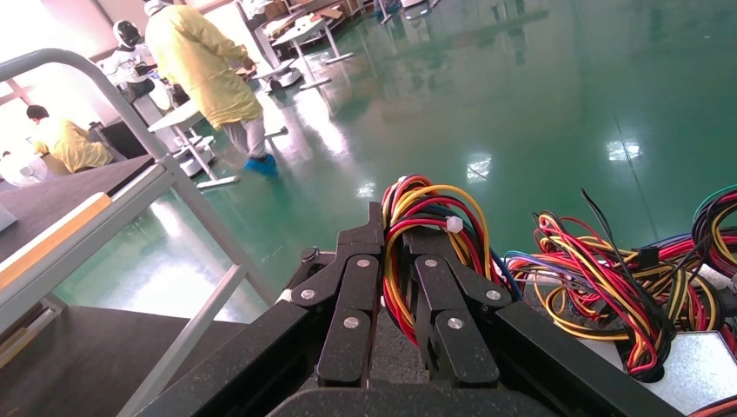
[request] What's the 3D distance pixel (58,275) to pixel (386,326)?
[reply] It comes to 52.7 cm.
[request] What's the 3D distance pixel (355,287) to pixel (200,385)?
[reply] It comes to 4.7 cm.
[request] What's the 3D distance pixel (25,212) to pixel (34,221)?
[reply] It comes to 12.3 cm.
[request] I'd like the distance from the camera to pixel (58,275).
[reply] Looks like 59.6 cm.
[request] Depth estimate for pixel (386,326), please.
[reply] The depth is 50.5 cm.
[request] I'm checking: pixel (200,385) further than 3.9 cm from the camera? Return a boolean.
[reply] True
